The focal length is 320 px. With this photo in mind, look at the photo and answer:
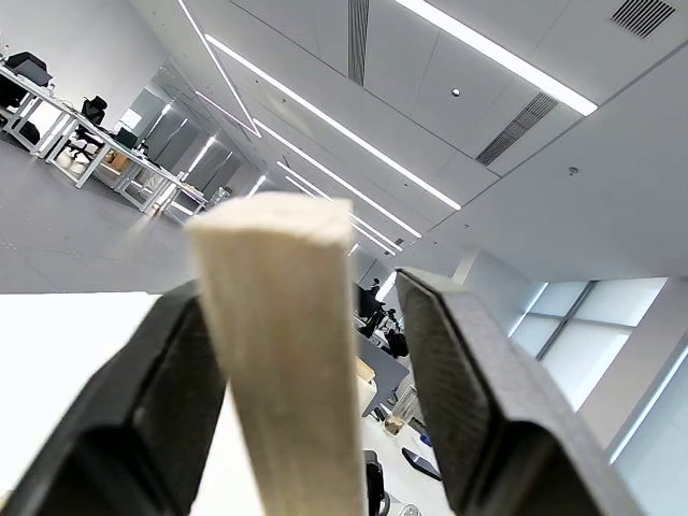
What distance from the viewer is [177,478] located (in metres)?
0.063

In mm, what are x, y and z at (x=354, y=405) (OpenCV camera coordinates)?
(3, 29, 70)

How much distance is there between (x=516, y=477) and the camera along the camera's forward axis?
0.182 ft

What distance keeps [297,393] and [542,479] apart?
0.045m

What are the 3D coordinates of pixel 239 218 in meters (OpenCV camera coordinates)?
(-0.018, -0.009, 0.058)

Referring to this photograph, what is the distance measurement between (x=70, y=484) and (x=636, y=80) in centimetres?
233.6

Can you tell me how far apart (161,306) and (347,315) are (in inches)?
1.52

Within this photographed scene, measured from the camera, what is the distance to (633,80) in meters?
1.578

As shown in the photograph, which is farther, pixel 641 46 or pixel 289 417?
pixel 641 46

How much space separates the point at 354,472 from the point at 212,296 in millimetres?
53

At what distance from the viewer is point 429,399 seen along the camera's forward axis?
75 millimetres

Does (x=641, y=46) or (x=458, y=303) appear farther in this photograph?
(x=641, y=46)

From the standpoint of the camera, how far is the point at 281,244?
0.187 feet

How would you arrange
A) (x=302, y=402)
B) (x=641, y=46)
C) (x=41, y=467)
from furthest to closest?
(x=641, y=46)
(x=302, y=402)
(x=41, y=467)

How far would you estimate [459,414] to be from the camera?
62 mm

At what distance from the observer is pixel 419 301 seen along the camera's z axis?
0.075 metres

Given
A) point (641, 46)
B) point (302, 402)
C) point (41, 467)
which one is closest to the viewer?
point (41, 467)

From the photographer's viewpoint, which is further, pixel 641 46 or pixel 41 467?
pixel 641 46

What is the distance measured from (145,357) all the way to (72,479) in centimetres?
2.0

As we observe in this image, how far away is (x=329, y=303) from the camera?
60mm

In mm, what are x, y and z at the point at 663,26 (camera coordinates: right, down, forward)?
(1371, -1039, 1325)

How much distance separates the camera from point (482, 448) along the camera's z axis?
0.057 m
